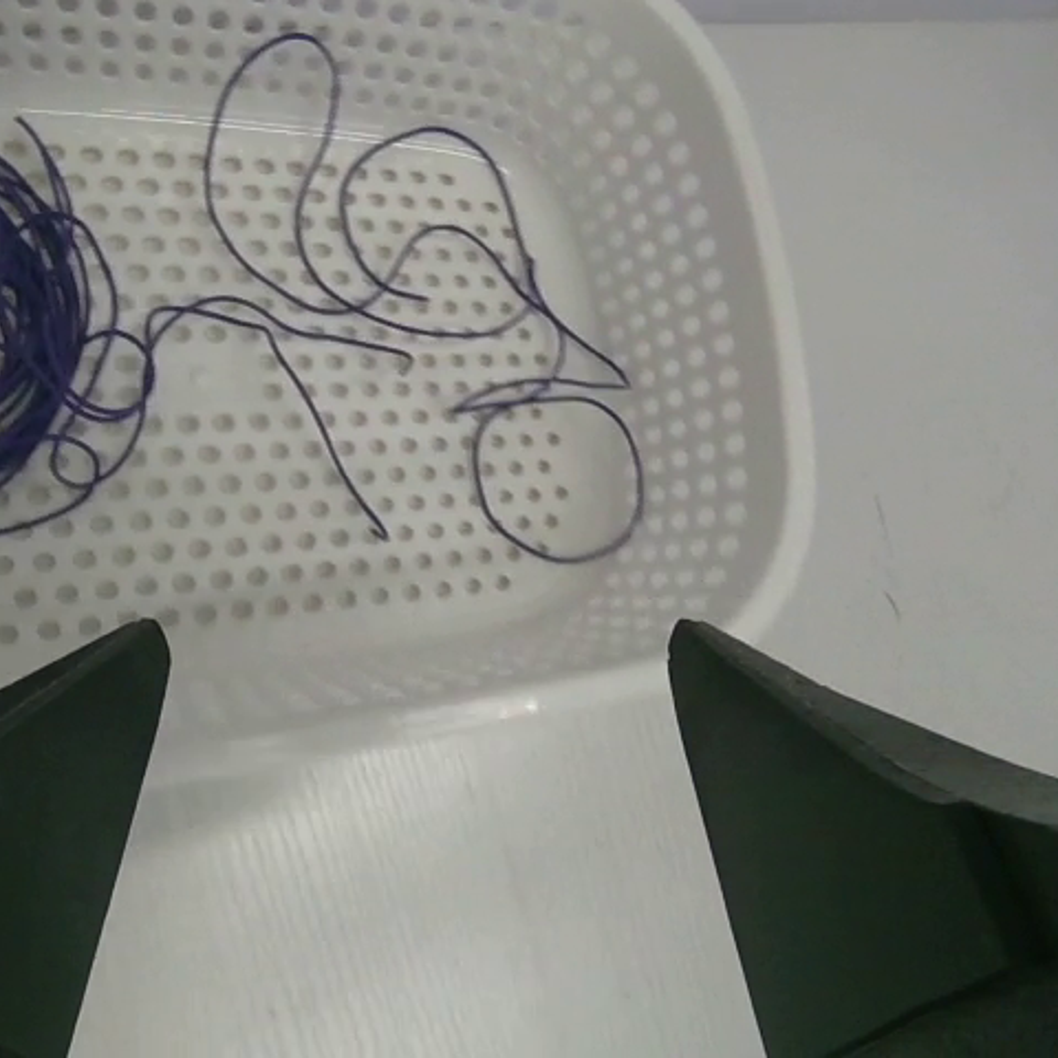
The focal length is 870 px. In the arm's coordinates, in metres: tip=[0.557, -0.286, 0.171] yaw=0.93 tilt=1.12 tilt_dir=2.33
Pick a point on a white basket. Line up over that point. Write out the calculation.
White basket: pixel (303, 622)
Where the gripper would land: (283, 678)
Offset right in the image ≈ 0.010 m
Offset up in the image ≈ 0.020 m
Image right, in the arm's axes = (cos(yaw), sin(yaw)) = (cos(0.93), sin(0.93)) = (0.598, 0.802)
Image up, in the arm's axes = (-sin(yaw), cos(yaw)) = (-0.802, 0.598)
Move = offset right * image right + offset up * image up = 0.010 * (0.598, 0.802) + 0.020 * (-0.802, 0.598) = (-0.010, 0.020) m
Target = tip + move = (0.557, -0.286) + (-0.010, 0.020) = (0.547, -0.266) m
Distance to move = sqrt((-0.010)^2 + 0.020^2) = 0.022 m
Lined up to begin with (within 0.02 m)? 0.022 >= 0.02, so no
